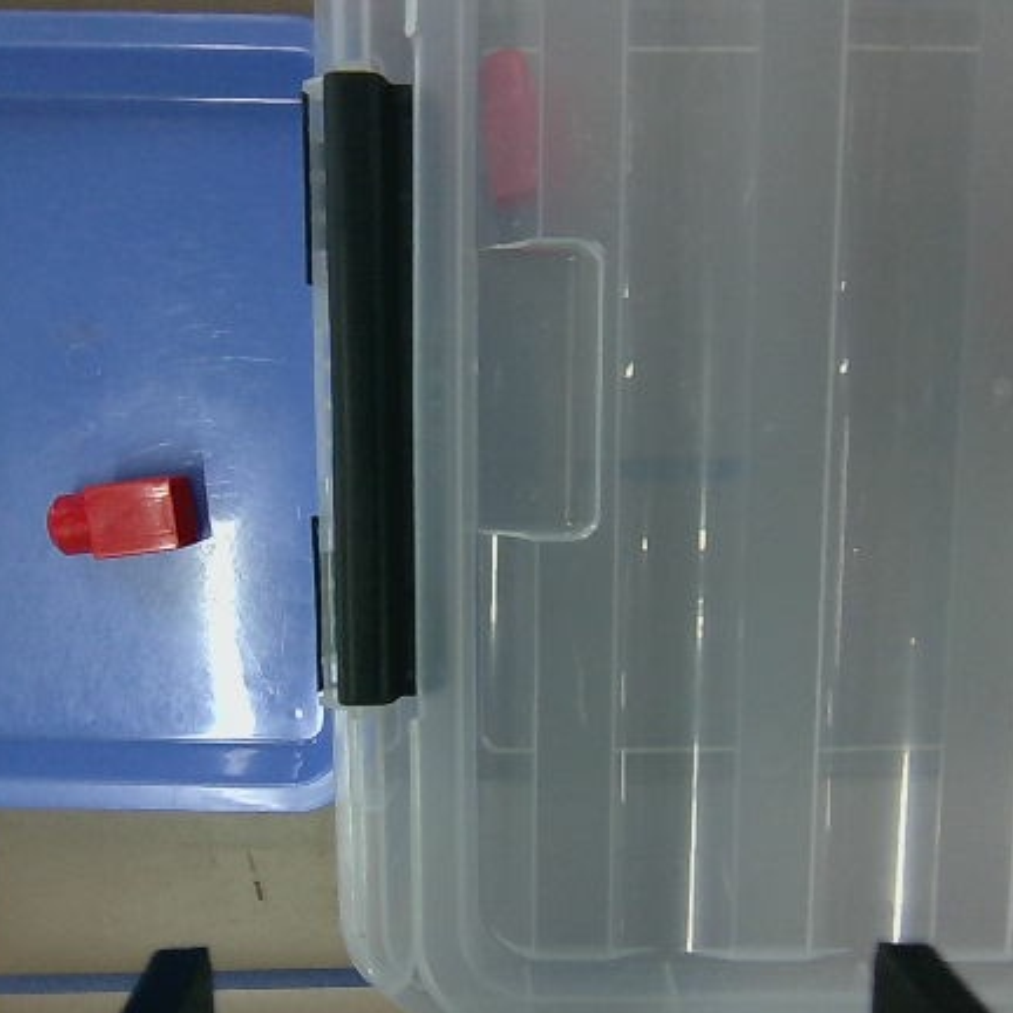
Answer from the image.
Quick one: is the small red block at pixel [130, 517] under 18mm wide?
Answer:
Nope.
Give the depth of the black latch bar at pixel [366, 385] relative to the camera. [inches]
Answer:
Roughly 12.2in.
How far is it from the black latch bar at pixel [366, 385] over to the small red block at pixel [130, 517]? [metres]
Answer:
Roughly 0.191m.
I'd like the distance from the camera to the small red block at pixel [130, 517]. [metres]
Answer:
Roughly 0.458m.
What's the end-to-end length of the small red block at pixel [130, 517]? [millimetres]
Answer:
Roughly 63mm.
